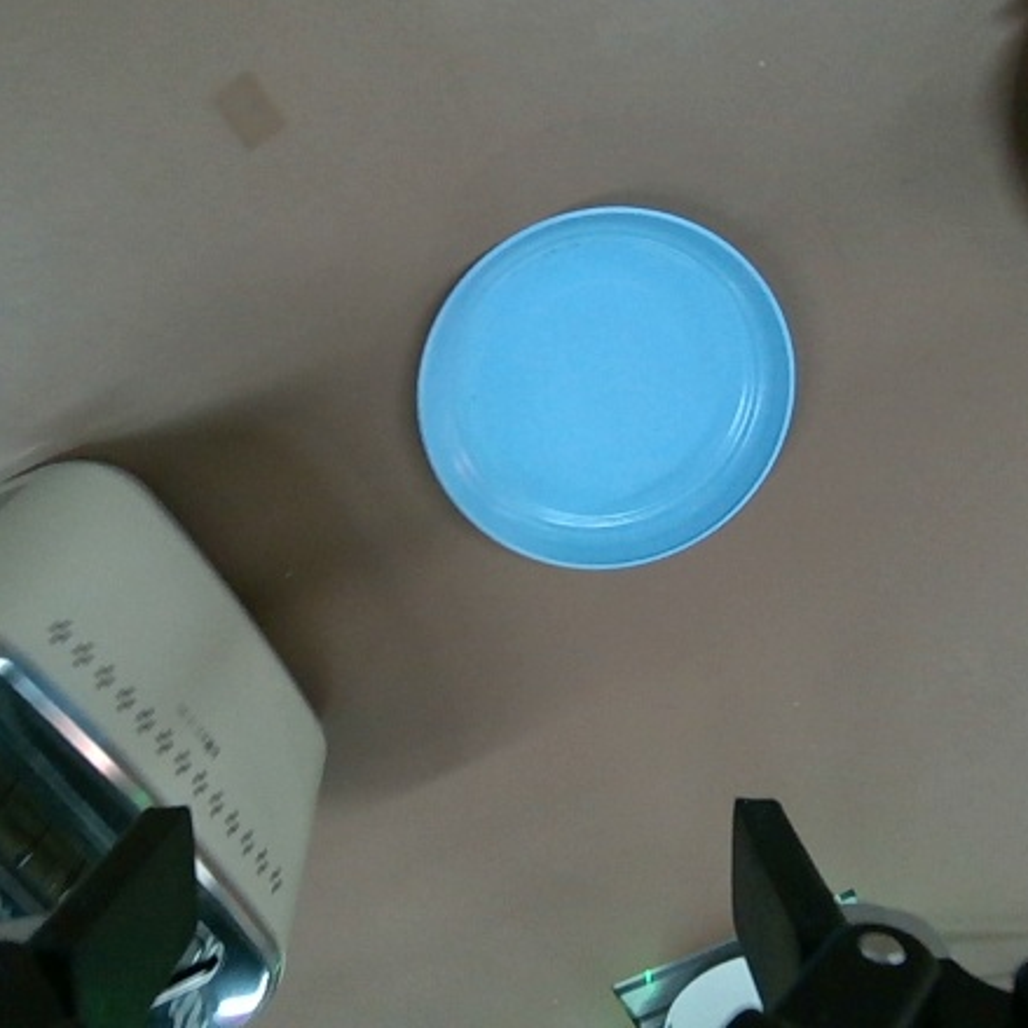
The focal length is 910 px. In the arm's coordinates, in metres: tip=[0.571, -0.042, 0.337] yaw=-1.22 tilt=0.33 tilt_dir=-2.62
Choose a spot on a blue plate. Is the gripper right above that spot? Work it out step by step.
Blue plate: pixel (605, 394)
Where the gripper would land: (467, 338)
Gap right in the image: about 0.074 m
Gap up in the image: about -0.034 m
Image right, in the arm's axes = (cos(yaw), sin(yaw)) = (cos(-1.22), sin(-1.22)) = (0.344, -0.939)
Image up, in the arm's axes = (-sin(yaw), cos(yaw)) = (0.939, 0.344)
Move = gap right * image right + gap up * image up = 0.074 * (0.344, -0.939) + (-0.034) * (0.939, 0.344) = (-0.006, -0.081) m
New position = tip + move = (0.571, -0.042) + (-0.006, -0.081) = (0.565, -0.123) m
Distance to move = sqrt((-0.006)^2 + (-0.081)^2) = 0.081 m
Lined up (within 0.02 m)? 0.081 >= 0.02, so no
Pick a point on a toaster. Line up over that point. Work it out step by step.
Toaster: pixel (38, 670)
Where the gripper would land: (467, 338)
Gap right in the image: about -0.168 m
Gap up in the image: about -0.082 m
Image right, in the arm's axes = (cos(yaw), sin(yaw)) = (cos(-1.22), sin(-1.22)) = (0.344, -0.939)
Image up, in the arm's axes = (-sin(yaw), cos(yaw)) = (0.939, 0.344)
Move = gap right * image right + gap up * image up = -0.168 * (0.344, -0.939) + (-0.082) * (0.939, 0.344) = (-0.135, 0.130) m
New position = tip + move = (0.571, -0.042) + (-0.135, 0.130) = (0.436, 0.088) m
Distance to move = sqrt((-0.135)^2 + 0.130^2) = 0.187 m
Lined up before moving (within 0.02 m)? 0.187 >= 0.02, so no
